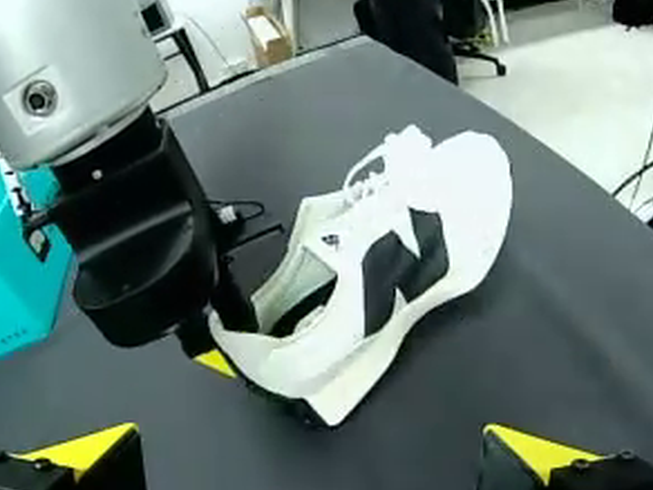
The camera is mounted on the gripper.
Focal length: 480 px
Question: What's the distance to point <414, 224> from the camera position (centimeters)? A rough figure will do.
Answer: 34 centimeters.

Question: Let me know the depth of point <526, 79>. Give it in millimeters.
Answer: 2365 millimeters.

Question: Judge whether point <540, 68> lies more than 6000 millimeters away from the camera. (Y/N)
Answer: N.

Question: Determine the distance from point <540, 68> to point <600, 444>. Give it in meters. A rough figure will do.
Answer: 2.68 meters.

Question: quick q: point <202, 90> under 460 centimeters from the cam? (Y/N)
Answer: Y.

